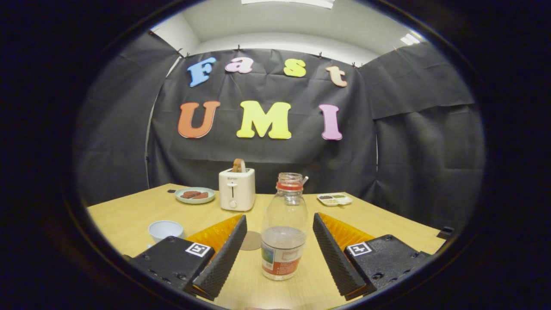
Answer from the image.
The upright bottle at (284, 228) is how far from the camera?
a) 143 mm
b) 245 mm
a

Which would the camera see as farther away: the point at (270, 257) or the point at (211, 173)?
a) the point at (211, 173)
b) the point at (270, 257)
a

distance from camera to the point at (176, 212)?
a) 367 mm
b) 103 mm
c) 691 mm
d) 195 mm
a

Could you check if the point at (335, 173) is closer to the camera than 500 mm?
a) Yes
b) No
b

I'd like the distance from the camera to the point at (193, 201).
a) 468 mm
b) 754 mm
a

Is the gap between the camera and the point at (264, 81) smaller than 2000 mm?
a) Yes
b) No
a

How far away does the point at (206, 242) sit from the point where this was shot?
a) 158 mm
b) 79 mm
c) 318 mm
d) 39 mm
b

